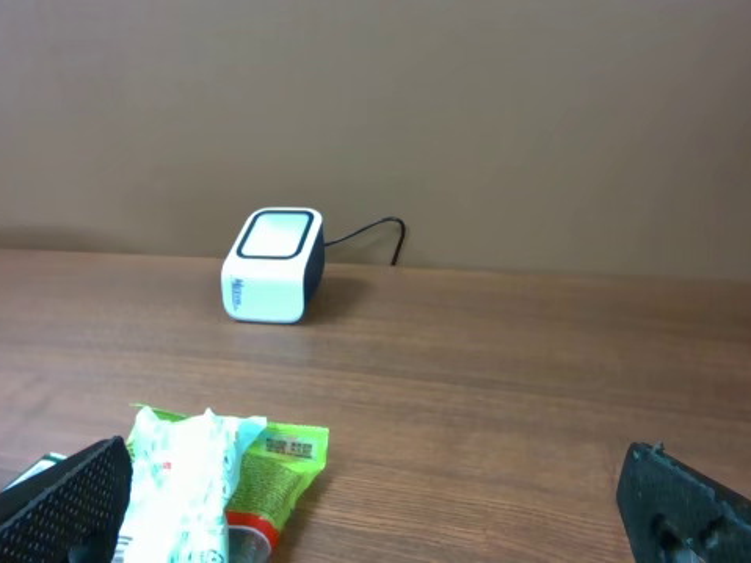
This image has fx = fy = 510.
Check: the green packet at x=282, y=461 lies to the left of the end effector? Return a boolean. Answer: True
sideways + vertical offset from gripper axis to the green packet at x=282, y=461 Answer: Left by 5.9 cm and down by 16.7 cm
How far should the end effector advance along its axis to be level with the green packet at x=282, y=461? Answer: 17.1 cm
